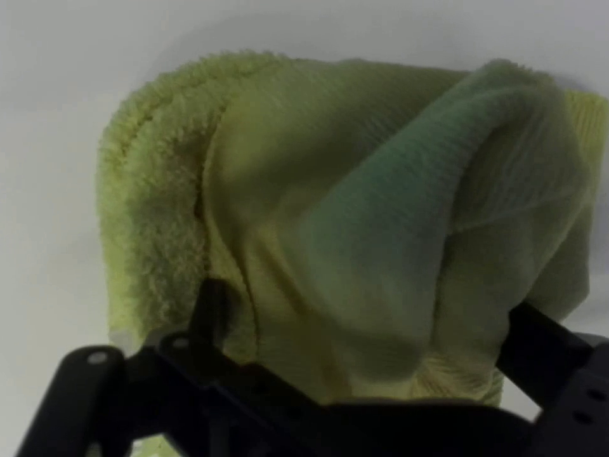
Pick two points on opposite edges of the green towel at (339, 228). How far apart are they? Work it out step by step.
Actual size ≈ 15.8 cm
Endpoints: (99, 221), (589, 237)
Size in pixels = √((589 - 99)² + (237 - 221)²) = 490 px
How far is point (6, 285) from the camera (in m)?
0.191
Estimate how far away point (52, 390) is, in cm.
9.7
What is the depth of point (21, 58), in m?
0.170
